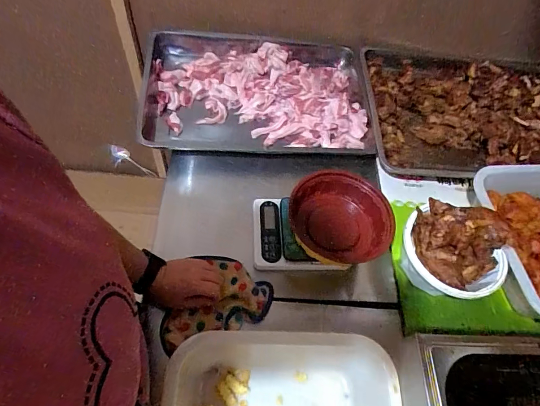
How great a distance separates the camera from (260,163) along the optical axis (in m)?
0.733

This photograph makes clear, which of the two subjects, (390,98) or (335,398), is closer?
(335,398)

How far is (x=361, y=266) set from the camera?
61.6cm

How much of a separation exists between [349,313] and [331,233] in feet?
0.460

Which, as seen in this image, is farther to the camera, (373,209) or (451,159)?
(451,159)

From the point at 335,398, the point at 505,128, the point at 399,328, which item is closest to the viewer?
the point at 335,398

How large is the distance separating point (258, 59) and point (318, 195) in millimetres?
398

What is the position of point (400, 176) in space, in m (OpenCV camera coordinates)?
(0.268, -0.055, 0.727)

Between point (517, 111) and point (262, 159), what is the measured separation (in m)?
0.557

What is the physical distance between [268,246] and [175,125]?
1.086ft

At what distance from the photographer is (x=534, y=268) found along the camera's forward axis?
0.633 meters

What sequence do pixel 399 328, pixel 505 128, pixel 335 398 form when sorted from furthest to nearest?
pixel 505 128 > pixel 399 328 > pixel 335 398

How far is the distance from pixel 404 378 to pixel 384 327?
8.2 cm

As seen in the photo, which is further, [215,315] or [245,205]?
[245,205]

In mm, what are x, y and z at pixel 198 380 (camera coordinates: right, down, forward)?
(-103, 253, 508)

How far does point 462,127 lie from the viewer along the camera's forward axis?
30.82 inches

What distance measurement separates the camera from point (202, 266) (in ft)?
1.895

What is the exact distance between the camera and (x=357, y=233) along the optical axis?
0.640m

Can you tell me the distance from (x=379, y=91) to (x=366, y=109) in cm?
5.4

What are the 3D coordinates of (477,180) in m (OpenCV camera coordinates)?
(0.392, -0.043, 0.669)

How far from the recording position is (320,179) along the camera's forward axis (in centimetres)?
63.5

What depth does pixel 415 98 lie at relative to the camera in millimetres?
838

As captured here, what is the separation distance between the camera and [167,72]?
2.613 ft
